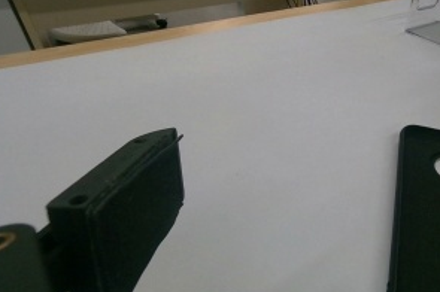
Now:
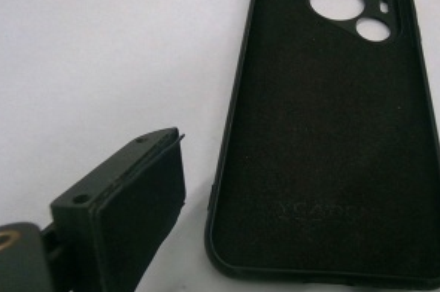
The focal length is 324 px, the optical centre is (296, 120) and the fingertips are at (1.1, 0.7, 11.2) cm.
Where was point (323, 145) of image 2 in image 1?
out of view
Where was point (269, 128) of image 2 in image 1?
[418, 252]
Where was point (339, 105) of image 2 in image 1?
out of view
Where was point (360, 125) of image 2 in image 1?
out of view
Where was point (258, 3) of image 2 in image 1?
[404, 165]
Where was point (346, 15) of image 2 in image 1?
out of view
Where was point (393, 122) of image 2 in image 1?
out of view
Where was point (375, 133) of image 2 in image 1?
out of view
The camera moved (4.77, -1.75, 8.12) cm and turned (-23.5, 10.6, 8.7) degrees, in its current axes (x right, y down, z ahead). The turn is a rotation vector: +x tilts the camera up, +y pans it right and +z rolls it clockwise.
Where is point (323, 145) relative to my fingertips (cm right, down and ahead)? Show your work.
In image 1: out of view, so can't triangulate
Depth by eye ~ 12.1 cm
Right of the camera = (x - centre x) * depth / focal length = (323 - 296) * 12.1 / 324 = 1.0 cm
Down from the camera = (y - centre y) * depth / focal length = (145 - 120) * 12.1 / 324 = 0.9 cm
From the fingertips = (right, down, depth) - fingertips = (1.0, 0.9, 12.1) - (1.1, 0.7, 11.2) = (-0.1, 0.2, 0.9) cm
Between the fingers? maybe
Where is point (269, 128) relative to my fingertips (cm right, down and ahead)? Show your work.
In image 1: (418, 252)
Lens distortion: small
Corrected for the turn = (418, 252) rotated by (23.5, -10.6, -8.7) degrees = (354, 97)
Disparity in x = 354 - 269 = 85 px
Pixels from centre = 354 - 296 = 58 px
Depth = (focal length * move right - pixels from centre * move ahead) / disparity = (324 * 4.77 - 58 * 8.12) / 85 = (1545.48 - 470.96) / 85 = 1074.52 / 85 = 12.6 cm
Right of the camera = (x - centre x) * depth / focal length = (269 - 296) * 12.6 / 324 = -1.1 cm
Down from the camera = (y - centre y) * depth / focal length = (128 - 120) * 12.6 / 324 = 0.3 cm
From the fingertips = (right, down, depth) - fingertips = (-1.1, 0.3, 12.6) - (1.1, 0.7, 11.2) = (-2.2, -0.4, 1.4) cm
Between the fingers? maybe
